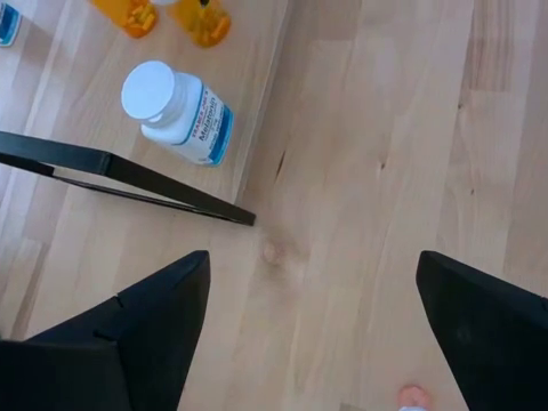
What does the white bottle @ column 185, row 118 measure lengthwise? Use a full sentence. Based on the photo, the length of the white bottle @ column 185, row 118 is estimated at 8.6 centimeters.
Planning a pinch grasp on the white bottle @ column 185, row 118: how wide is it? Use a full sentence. A gripper closing on the white bottle @ column 185, row 118 needs an opening of about 5.1 centimeters.
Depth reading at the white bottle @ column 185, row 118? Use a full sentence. The camera is separated from the white bottle @ column 185, row 118 by 24.3 centimeters.
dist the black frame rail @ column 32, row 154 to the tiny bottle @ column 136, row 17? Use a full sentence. The black frame rail @ column 32, row 154 and the tiny bottle @ column 136, row 17 are 22.3 centimeters apart.
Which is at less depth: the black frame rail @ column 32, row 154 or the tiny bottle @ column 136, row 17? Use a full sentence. Comparing how far the black frame rail @ column 32, row 154 and the tiny bottle @ column 136, row 17 are from the camera, the nearer is the black frame rail.
